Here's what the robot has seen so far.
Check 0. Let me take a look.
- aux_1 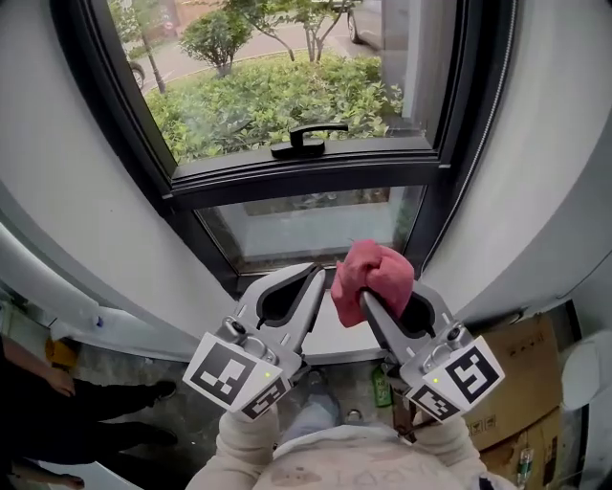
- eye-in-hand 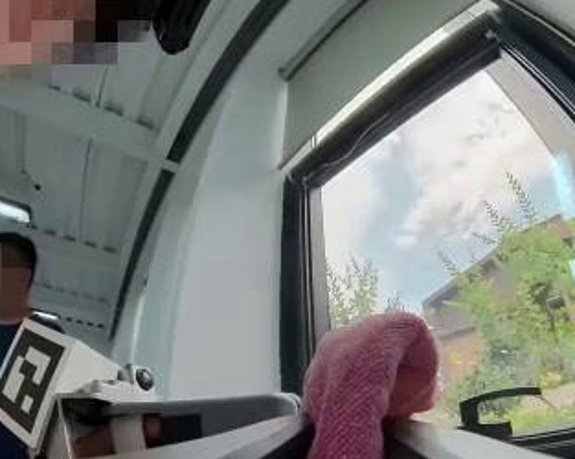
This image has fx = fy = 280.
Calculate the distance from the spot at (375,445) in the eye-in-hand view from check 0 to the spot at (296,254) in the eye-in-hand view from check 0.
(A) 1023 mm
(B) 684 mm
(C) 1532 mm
(B)
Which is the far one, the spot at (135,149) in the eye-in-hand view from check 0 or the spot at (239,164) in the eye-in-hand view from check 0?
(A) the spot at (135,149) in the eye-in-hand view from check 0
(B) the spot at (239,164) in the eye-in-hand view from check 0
(A)
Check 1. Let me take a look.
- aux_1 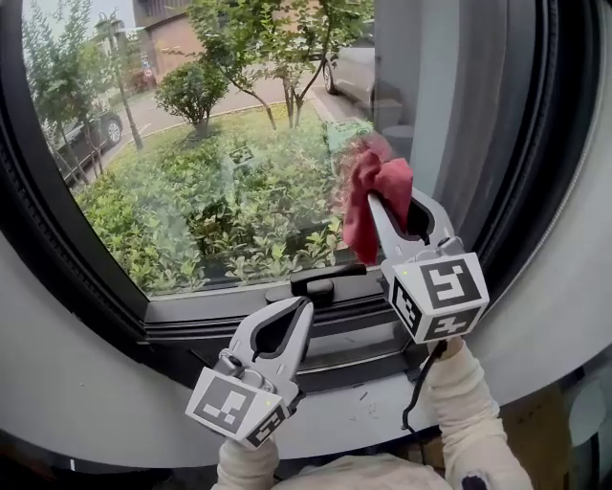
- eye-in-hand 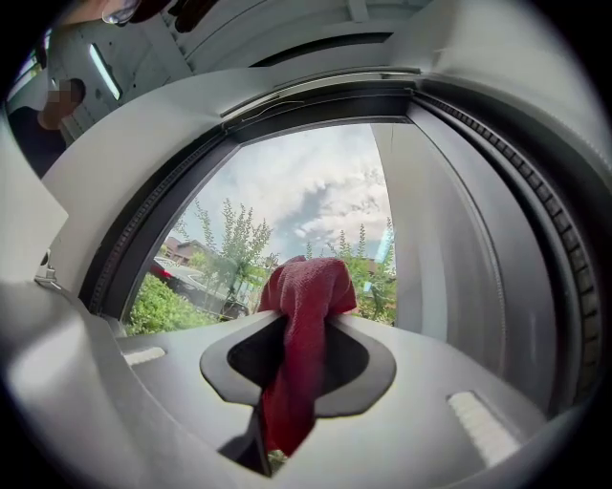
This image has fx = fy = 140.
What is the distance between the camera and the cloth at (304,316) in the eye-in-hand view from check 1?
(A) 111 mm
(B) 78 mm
(B)
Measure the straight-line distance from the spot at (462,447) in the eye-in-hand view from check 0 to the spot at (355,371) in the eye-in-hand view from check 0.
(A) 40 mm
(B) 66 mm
(A)
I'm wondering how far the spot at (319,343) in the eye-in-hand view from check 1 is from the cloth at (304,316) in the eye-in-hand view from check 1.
20 mm
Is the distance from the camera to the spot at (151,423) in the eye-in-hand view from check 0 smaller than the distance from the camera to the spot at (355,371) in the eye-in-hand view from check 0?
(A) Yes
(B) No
(B)
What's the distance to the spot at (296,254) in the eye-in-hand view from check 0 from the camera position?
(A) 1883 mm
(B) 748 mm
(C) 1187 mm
(B)
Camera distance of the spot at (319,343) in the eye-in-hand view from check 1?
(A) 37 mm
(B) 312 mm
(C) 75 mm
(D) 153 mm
(C)
